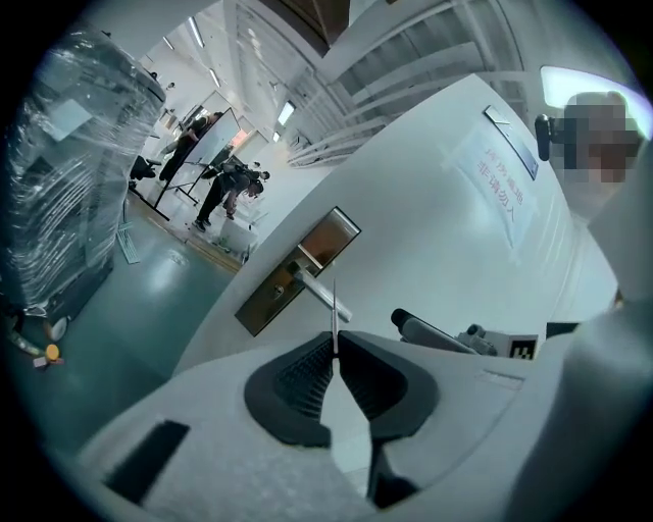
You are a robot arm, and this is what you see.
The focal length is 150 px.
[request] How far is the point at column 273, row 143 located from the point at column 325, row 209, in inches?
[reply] 189.3 inches.
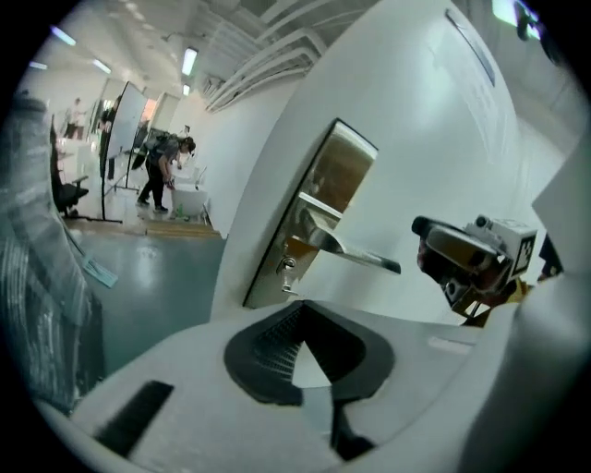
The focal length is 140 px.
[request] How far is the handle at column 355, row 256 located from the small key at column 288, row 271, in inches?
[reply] 3.8 inches.
